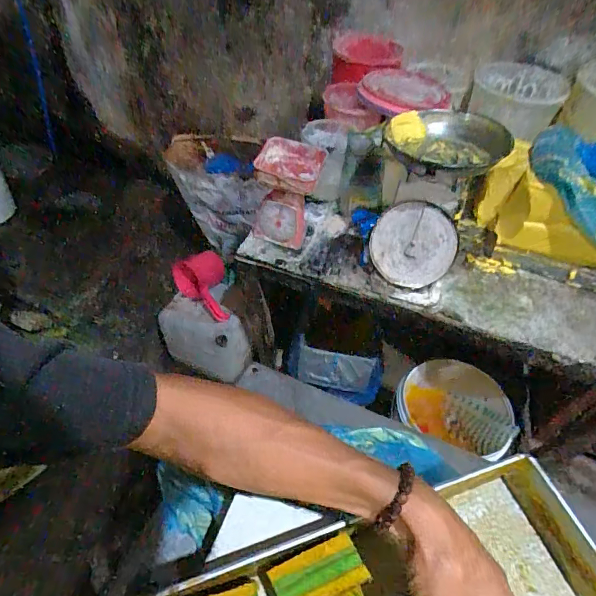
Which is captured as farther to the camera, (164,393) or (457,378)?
(457,378)

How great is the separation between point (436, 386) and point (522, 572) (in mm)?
849

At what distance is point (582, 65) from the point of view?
3.396 ft

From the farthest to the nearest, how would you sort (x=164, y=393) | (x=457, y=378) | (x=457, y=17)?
(x=457, y=378) → (x=457, y=17) → (x=164, y=393)

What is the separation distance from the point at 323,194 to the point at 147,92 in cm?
88.6

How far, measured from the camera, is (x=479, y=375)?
1146 millimetres

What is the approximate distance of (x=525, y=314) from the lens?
859 millimetres

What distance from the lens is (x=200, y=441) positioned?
1.011ft

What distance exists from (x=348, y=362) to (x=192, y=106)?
3.366 ft

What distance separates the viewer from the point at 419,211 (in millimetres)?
835

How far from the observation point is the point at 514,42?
994 millimetres

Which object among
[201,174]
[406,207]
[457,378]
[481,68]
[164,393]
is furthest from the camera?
[201,174]

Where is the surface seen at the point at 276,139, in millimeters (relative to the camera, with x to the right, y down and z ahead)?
(-49, -363, 933)

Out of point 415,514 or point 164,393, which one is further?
point 164,393

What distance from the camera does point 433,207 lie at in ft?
2.709

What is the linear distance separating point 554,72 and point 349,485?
123.0cm

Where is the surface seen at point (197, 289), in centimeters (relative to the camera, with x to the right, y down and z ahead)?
(-33.7, -2.8, 136.3)

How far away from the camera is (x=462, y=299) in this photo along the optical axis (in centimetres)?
89.0

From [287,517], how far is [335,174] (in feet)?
2.419

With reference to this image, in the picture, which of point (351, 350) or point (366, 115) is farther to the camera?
point (351, 350)

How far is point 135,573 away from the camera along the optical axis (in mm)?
461

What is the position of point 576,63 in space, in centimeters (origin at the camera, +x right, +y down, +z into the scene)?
(71.1, -59.7, 103.7)

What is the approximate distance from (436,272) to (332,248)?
25.1 centimetres
